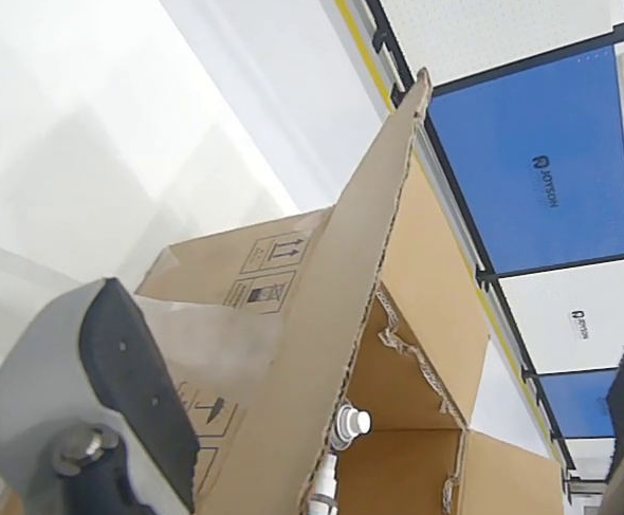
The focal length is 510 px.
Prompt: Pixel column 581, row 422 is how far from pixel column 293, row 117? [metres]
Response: 4.33

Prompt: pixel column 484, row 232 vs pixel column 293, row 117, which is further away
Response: pixel column 484, row 232

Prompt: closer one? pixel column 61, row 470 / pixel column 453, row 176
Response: pixel column 61, row 470

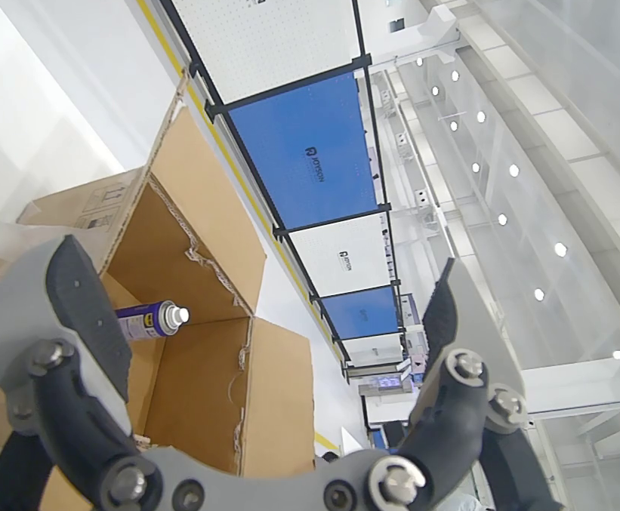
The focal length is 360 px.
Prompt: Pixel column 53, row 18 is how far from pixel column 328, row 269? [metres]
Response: 3.47

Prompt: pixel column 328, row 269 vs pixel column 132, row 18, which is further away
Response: pixel column 328, row 269

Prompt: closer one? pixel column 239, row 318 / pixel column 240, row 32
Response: pixel column 239, row 318

